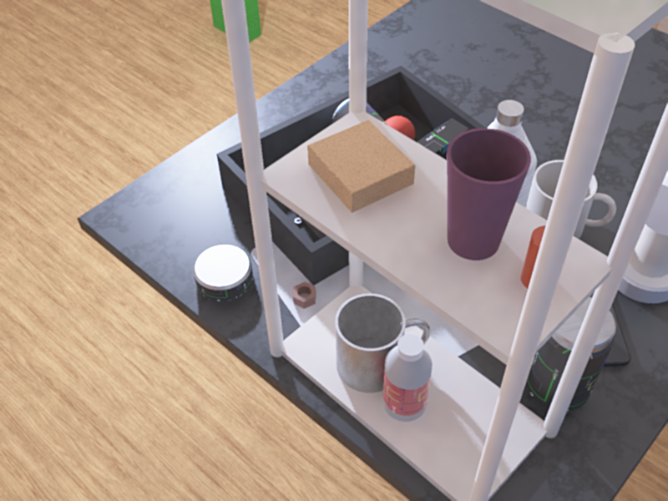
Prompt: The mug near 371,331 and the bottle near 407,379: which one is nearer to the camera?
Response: It's the bottle.

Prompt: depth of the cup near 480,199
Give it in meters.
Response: Roughly 0.66 m from the viewpoint.

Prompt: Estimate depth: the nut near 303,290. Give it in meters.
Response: Looks like 1.12 m.

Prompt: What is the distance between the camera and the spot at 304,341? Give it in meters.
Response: The camera is 1.06 m from the spot at 304,341.

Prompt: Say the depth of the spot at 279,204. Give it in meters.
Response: It's roughly 1.25 m from the lens.

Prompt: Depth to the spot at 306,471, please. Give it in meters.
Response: I'd say 1.77 m.

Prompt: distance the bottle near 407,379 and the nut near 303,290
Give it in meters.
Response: 0.27 m

